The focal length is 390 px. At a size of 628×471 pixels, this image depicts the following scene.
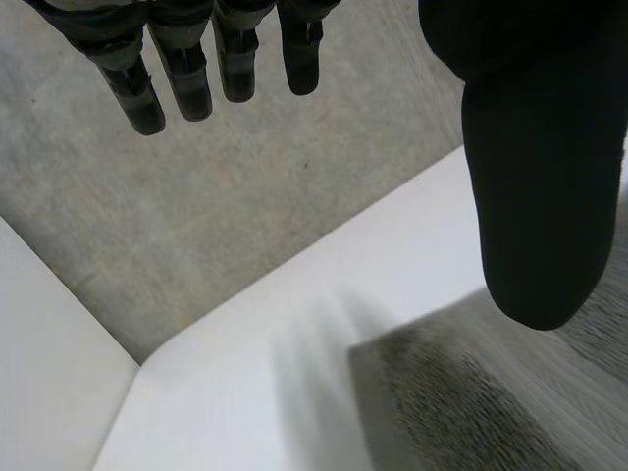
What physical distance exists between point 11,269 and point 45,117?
0.188 m

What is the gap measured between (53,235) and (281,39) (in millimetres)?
392

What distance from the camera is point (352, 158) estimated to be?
0.546 m

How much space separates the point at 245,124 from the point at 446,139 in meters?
0.290

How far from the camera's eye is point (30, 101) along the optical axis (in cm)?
46.2

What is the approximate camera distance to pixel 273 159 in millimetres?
528

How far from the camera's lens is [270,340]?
15.33 inches

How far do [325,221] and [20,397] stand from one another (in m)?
0.394

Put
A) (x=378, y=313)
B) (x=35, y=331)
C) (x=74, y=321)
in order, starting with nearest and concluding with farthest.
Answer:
(x=378, y=313)
(x=35, y=331)
(x=74, y=321)

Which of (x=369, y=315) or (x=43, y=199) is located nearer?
(x=369, y=315)

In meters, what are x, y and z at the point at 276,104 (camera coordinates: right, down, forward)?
(-0.051, -0.179, 0.511)

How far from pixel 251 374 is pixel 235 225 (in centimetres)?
24.2

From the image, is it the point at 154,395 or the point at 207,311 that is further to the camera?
the point at 207,311

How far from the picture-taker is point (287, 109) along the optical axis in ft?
1.690

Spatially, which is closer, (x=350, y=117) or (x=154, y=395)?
(x=154, y=395)

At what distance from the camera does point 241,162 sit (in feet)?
1.710

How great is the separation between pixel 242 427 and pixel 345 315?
125 millimetres

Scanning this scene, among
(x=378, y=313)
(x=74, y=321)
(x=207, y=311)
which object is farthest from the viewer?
(x=207, y=311)

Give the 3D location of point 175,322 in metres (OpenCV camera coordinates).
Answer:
(-0.203, 0.121, 0.557)

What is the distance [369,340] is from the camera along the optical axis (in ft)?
0.977

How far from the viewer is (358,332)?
316 mm

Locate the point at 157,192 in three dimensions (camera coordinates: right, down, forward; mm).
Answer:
(-210, -61, 512)

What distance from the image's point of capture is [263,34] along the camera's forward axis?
48.8 centimetres
